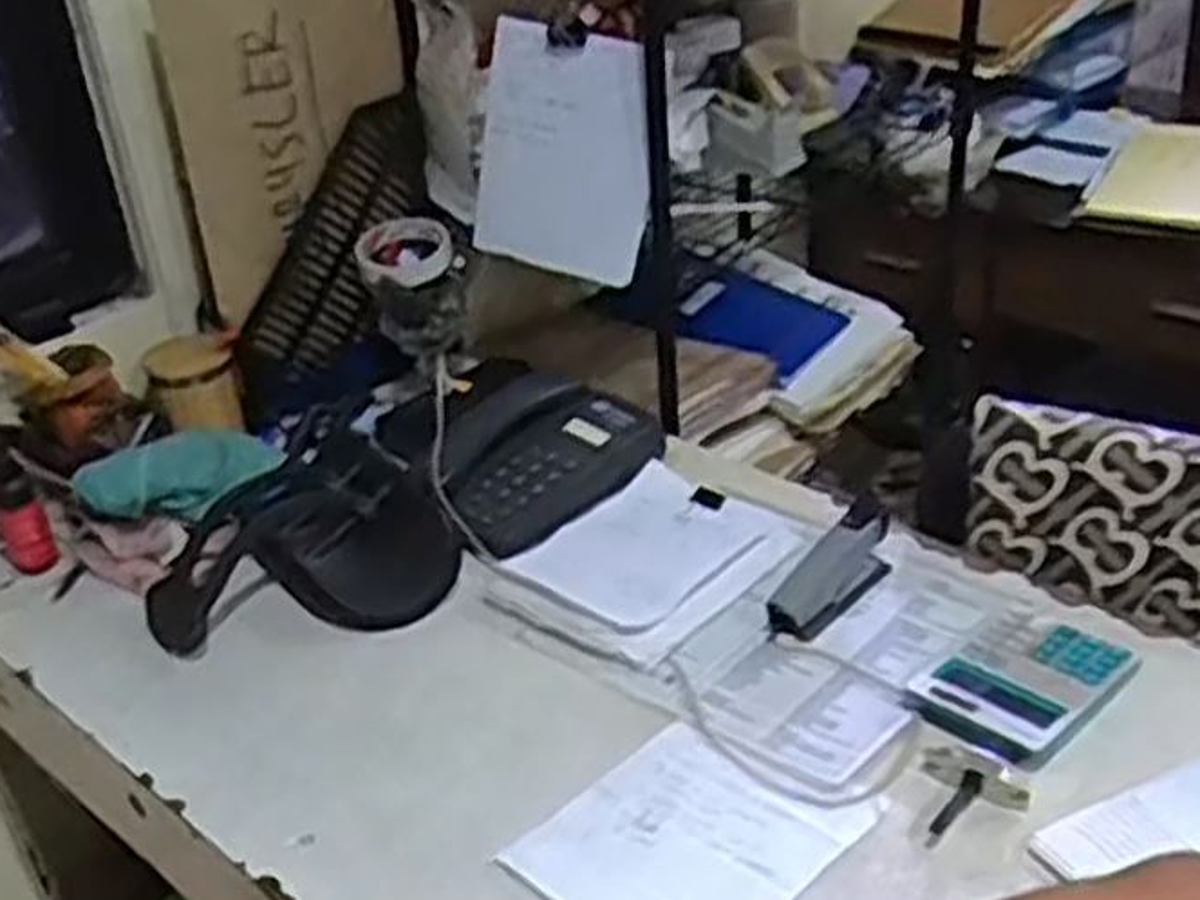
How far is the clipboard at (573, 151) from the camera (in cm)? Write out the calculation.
Opposite edges: (590, 34), (567, 276)
Actual size: about 21.9 cm
Apparent size = sqrt((590 - 567)^2 + (276 - 34)^2) = 243 px
Focal length: about 1380 px
Depth = focal length * actual size / apparent size = 1380 * 21.9 / 243 = 124.4 cm
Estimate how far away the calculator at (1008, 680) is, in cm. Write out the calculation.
Opposite edges: (907, 696), (1138, 660)
Actual size: about 16.4 cm
Apparent size = sqrt((1138 - 907)^2 + (696 - 660)^2) = 234 px
Depth = focal length * actual size / apparent size = 1380 * 16.4 / 234 = 96.7 cm
